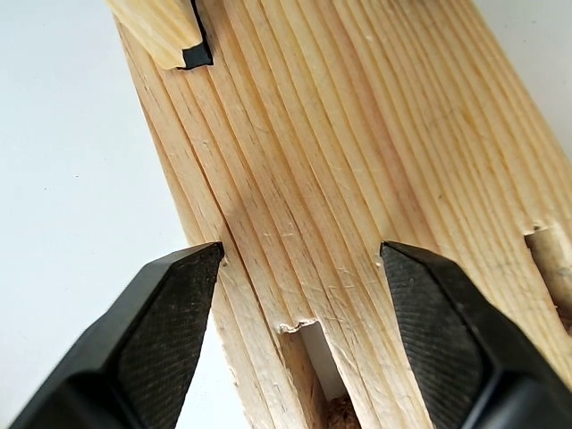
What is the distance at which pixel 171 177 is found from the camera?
4.03 inches

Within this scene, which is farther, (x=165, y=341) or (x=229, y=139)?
(x=229, y=139)

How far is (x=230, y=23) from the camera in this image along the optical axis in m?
0.115

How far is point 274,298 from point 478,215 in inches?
3.30

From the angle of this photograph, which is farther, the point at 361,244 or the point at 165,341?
the point at 361,244

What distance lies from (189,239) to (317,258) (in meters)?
0.052

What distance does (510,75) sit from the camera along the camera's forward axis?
0.120m

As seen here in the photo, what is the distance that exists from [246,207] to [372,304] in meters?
0.060

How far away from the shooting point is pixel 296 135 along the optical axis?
0.111 metres

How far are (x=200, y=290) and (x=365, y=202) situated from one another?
0.230 ft

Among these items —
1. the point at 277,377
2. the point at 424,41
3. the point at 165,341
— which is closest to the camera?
the point at 165,341

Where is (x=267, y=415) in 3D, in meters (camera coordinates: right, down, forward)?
(-0.010, 0.064, 0.096)

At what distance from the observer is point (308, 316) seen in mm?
97

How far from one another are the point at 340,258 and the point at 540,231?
0.087 metres

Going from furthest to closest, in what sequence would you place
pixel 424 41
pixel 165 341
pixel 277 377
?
pixel 424 41
pixel 277 377
pixel 165 341

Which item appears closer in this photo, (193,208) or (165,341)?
(165,341)

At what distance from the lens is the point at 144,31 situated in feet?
0.319

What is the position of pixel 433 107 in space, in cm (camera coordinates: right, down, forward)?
(5.9, -5.4, 11.7)

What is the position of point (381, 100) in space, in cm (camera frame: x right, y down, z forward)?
(3.6, -5.5, 11.4)

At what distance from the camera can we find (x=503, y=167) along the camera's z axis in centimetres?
11.2

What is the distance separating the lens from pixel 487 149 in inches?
4.51

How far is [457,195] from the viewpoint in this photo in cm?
10.7

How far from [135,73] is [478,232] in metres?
0.153
